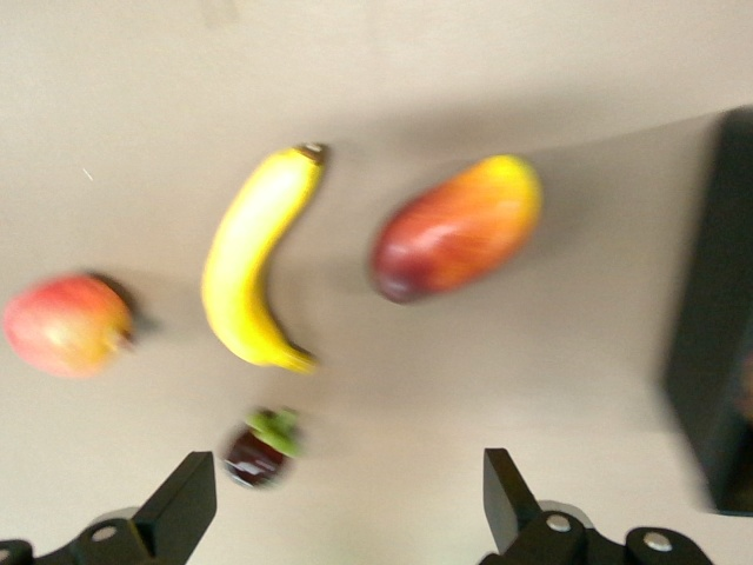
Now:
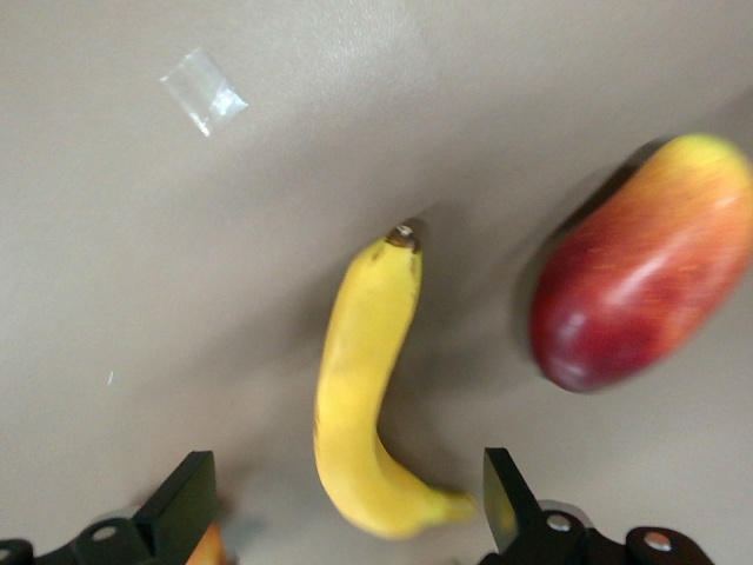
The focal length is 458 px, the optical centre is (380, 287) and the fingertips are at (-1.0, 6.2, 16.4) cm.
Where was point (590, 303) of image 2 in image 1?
[405, 238]
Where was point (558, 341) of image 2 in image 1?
[383, 259]
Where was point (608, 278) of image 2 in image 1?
[420, 225]
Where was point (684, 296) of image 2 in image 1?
[462, 254]
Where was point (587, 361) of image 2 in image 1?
[397, 280]
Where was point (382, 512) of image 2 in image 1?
[245, 344]
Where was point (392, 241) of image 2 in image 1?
[302, 151]
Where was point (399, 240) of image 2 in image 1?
[308, 152]
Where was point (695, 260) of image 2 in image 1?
[475, 233]
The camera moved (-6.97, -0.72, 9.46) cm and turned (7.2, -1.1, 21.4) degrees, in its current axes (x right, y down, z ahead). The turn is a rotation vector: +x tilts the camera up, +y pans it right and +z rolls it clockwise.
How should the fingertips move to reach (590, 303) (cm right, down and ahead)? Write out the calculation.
Same point in image 1: (405, 238)
Lens distortion: small
With the camera's turn undone = (405, 238) rotated by (-7.2, 1.1, -21.4) degrees = (405, 287)
Parallax in x = 405 - 590 = -185 px
Pixels from centre = 405 - 380 = 25 px
Depth = (focal length * move right - pixels from centre * move ahead) / parallax = (458 * (-6.97) - 25 * 9.46) / (-185) = (-3192.26 - 236.5) / (-185) = -3428.76 / (-185) = 18.5 cm
Right of the camera = (x - centre x) * depth / focal length = (590 - 380) * 18.5 / 458 = 8.5 cm
Down from the camera = (y - centre y) * depth / focal length = (303 - 287) * 18.5 / 458 = 0.6 cm
Offset = (right, down, depth) - fingertips = (8.5, 0.6, 18.5) - (-1.0, 6.2, 16.4) = (9.5, -5.6, 2.1) cm
Would the fingertips close on that exact spot? no
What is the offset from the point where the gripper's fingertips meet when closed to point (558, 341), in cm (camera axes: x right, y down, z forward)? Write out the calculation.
Same point in image 1: (383, 259)
Lens distortion: small
With the camera's turn undone = (383, 259) rotated by (-7.2, 1.1, -21.4) degrees = (392, 315)
Parallax in x = 392 - 558 = -166 px
Pixels from centre = 392 - 380 = 12 px
Depth = (focal length * move right - pixels from centre * move ahead) / parallax = (458 * (-6.97) - 12 * 9.46) / (-166) = (-3192.26 - 113.52) / (-166) = -3305.78 / (-166) = 19.9 cm
Right of the camera = (x - centre x) * depth / focal length = (558 - 380) * 19.9 / 458 = 7.7 cm
Down from the camera = (y - centre y) * depth / focal length = (341 - 287) * 19.9 / 458 = 2.3 cm
Offset = (right, down, depth) - fingertips = (7.7, 2.3, 19.9) - (-1.0, 6.2, 16.4) = (8.7, -3.9, 3.5) cm
Would the fingertips close on that exact spot? no
